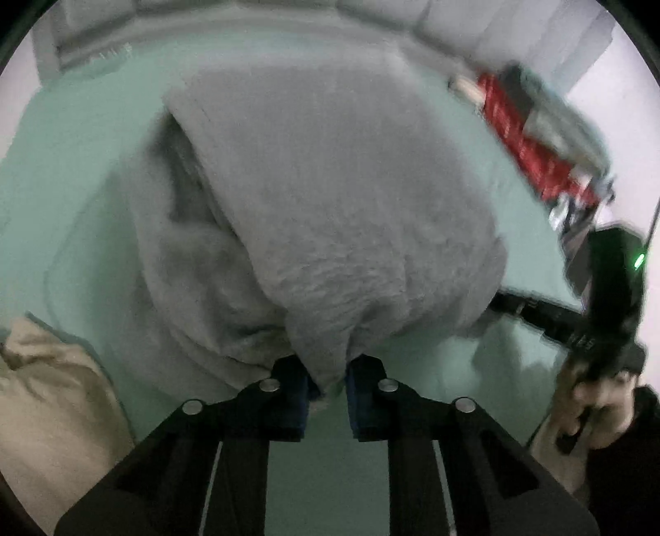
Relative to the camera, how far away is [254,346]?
113 millimetres

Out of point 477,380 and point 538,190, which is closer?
point 477,380

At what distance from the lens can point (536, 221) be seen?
351 mm

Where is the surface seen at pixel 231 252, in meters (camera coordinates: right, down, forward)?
(-0.047, -0.009, 0.116)

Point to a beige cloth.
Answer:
[45,408]

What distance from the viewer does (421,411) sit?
0.204ft

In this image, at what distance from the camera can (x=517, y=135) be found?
0.409 metres

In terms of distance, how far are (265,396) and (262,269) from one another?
0.173 feet

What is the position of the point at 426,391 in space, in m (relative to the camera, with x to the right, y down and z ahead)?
(0.080, 0.099, 0.179)

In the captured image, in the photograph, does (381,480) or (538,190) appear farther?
(538,190)

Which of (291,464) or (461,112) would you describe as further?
(461,112)

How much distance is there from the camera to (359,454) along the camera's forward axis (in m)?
0.144

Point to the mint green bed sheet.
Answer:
[74, 136]

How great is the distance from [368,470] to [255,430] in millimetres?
143

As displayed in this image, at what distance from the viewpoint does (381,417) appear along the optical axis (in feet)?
0.217

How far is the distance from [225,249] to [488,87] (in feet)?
2.381

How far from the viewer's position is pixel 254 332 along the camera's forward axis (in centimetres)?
11.6

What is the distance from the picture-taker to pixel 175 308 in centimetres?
11.0

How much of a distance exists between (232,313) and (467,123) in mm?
516

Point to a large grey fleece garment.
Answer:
(330, 215)
